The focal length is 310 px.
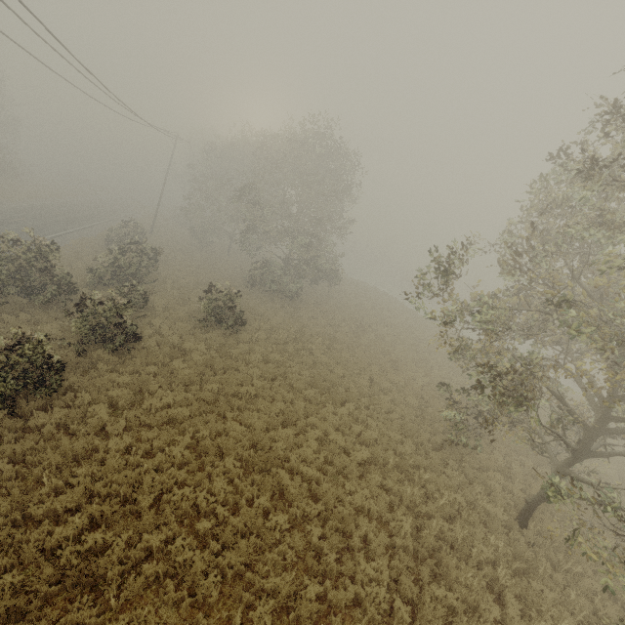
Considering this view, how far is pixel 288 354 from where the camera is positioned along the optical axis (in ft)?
59.3

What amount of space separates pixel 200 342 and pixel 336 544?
11.4m

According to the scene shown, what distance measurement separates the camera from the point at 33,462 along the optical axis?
8273 mm

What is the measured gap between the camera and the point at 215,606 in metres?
6.57

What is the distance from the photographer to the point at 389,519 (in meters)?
9.65

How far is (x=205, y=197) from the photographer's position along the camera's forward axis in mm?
34188

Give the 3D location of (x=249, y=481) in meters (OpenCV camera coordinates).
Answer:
(-1.88, 5.06, 9.33)

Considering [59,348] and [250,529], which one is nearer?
[250,529]

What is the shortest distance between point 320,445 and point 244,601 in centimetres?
582

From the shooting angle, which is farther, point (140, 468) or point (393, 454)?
point (393, 454)

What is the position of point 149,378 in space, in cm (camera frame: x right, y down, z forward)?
(-647, 262, 1243)

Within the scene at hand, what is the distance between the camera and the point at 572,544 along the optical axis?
6859mm

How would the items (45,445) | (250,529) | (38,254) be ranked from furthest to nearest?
(38,254) → (45,445) → (250,529)

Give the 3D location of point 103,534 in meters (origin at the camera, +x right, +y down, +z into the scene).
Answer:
(-4.72, 5.00, 7.04)

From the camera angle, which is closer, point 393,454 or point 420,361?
point 393,454

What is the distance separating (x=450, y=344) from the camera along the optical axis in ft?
27.6

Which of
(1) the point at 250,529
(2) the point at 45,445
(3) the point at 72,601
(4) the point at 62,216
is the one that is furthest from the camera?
(4) the point at 62,216

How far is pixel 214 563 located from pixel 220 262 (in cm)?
3012

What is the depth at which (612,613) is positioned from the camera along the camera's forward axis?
27.1 feet

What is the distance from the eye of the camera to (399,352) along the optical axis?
23516mm

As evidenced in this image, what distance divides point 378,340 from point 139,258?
58.4ft

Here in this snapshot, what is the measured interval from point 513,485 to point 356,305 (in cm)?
2279
